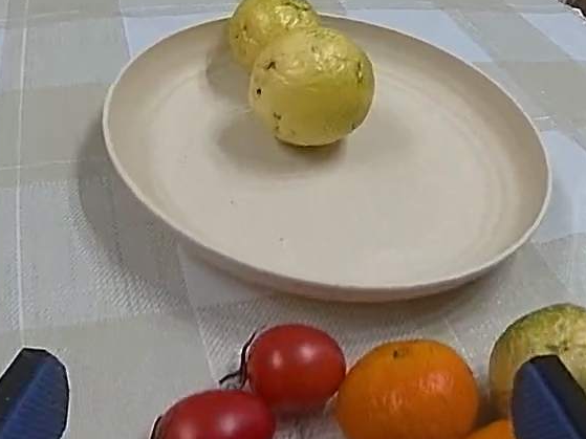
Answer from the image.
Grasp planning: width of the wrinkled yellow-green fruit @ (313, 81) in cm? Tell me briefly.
I'd put it at 6.2 cm.
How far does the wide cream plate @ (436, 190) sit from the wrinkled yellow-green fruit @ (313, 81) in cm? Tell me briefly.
Looks like 9.0 cm.
